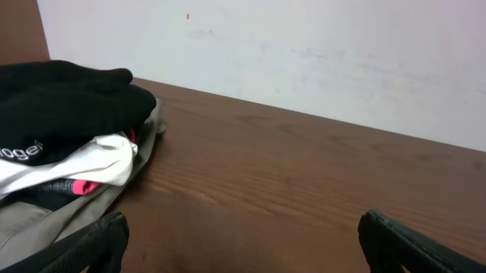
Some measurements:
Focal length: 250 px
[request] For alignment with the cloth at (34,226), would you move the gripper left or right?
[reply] Left
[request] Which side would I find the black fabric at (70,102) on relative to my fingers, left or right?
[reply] Left
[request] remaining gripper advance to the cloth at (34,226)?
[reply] 0.078 m
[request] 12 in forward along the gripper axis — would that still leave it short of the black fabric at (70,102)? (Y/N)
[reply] N
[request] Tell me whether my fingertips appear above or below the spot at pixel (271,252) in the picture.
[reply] Above
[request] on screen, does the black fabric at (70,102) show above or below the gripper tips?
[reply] Above
